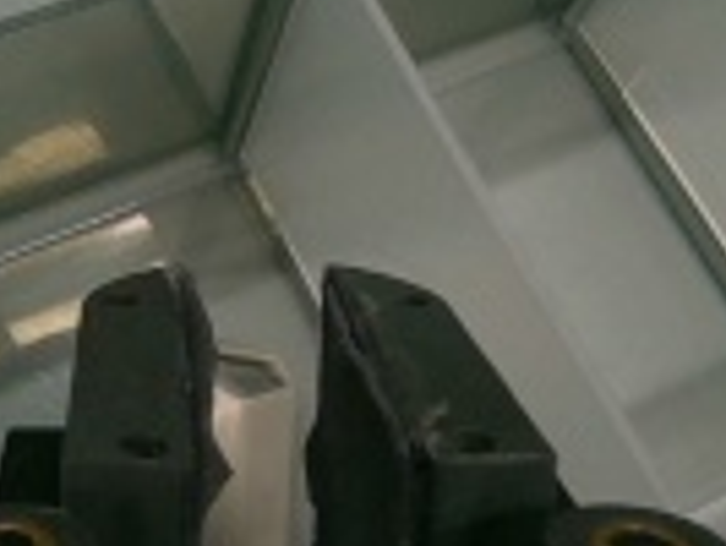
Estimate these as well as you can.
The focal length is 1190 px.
Estimate depth: the box at pixel column 384, row 68.
[A] 5 centimeters [B] 10 centimeters
B
Between the box at pixel column 384, row 68 and the spot at pixel column 281, row 215, how far is it?
[A] 2 centimeters [B] 4 centimeters
B
Pick the nearer of the spot at pixel column 177, row 90 and the spot at pixel column 548, row 395.
[A] the spot at pixel column 177, row 90 [B] the spot at pixel column 548, row 395
B
How far off is the spot at pixel column 171, row 226 from whoever took this picture?
[A] 8 centimeters [B] 23 centimeters [C] 14 centimeters [D] 5 centimeters
C
Which is closer to the camera if you compare the spot at pixel column 150, row 2 and the spot at pixel column 521, row 466?
[A] the spot at pixel column 521, row 466 [B] the spot at pixel column 150, row 2
A
Work out how far the spot at pixel column 281, row 215 is from the camera's viewpoint.
[A] 36 centimeters [B] 8 centimeters [C] 22 centimeters [D] 14 centimeters
D
Tell me how far into the scene the spot at pixel column 685, row 292 sits, measured from the camera.
[A] 24 centimeters [B] 63 centimeters [C] 15 centimeters [D] 39 centimeters
C
